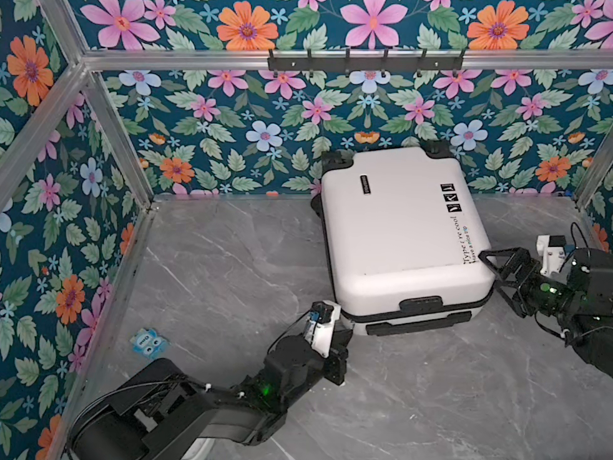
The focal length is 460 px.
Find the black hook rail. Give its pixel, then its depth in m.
(308, 61), 0.937 m
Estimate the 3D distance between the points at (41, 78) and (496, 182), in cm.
105.9
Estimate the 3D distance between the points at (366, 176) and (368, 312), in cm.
28.5
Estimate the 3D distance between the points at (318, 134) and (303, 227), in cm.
23.5
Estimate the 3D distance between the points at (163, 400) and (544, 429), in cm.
68.8
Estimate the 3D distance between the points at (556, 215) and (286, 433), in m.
0.855
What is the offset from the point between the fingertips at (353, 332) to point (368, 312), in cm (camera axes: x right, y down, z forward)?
2.9, -4.2, -1.4
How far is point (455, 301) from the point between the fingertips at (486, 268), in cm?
8.7
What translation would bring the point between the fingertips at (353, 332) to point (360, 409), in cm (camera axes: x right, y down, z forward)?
1.4, 14.6, 0.2
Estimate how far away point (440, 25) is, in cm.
90.8
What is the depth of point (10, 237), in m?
0.786
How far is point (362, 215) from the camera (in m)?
0.914
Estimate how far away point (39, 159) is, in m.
0.851
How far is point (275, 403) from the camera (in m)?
0.705
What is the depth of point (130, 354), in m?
0.943
